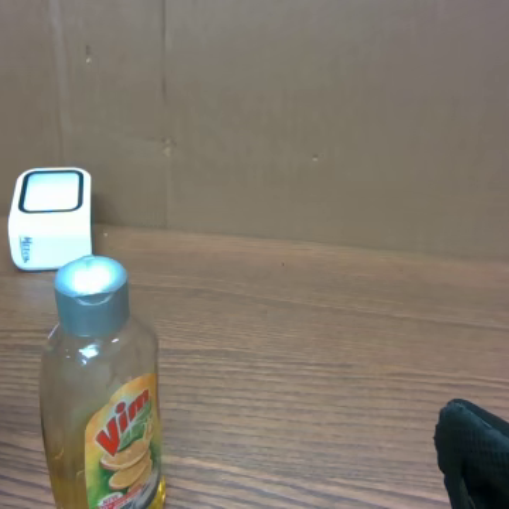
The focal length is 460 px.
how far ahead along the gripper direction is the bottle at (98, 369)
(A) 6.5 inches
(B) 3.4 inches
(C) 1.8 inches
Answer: B
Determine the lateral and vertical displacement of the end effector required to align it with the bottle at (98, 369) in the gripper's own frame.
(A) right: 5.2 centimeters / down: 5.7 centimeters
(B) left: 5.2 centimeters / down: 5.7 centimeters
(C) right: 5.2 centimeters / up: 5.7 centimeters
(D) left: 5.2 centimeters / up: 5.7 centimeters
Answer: B
